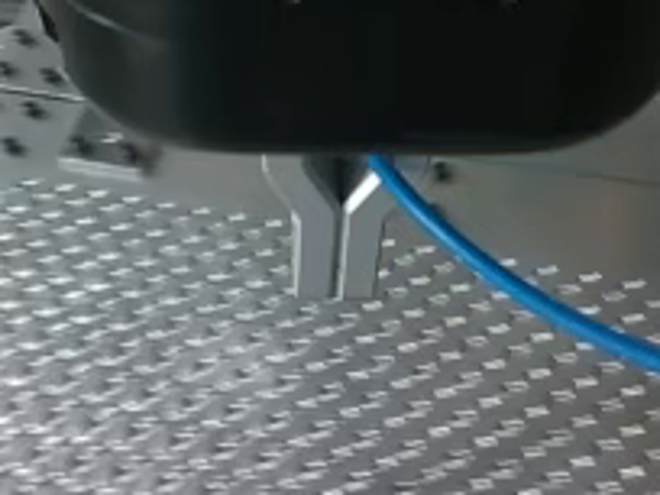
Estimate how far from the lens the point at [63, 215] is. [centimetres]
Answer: 52.1
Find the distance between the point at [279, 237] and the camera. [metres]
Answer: 0.510
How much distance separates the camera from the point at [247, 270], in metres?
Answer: 0.497
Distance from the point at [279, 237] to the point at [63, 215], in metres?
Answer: 0.119
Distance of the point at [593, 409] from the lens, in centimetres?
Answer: 44.8
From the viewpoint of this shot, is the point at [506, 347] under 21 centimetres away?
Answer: no
